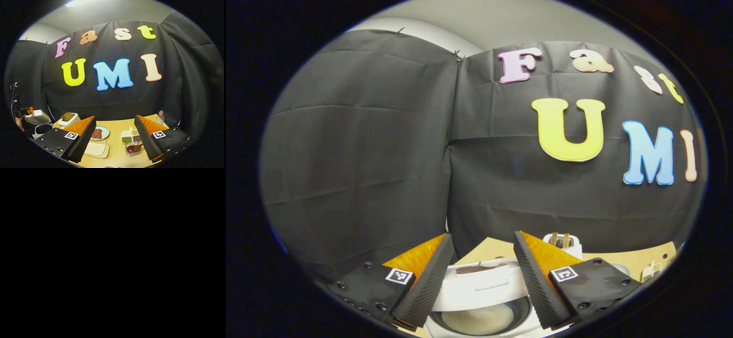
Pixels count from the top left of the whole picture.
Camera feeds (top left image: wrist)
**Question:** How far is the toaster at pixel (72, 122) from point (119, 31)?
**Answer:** 1.117 m

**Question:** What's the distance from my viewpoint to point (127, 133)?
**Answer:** 0.421 m

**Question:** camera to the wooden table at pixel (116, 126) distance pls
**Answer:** 0.545 m

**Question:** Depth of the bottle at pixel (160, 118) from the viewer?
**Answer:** 0.326 m

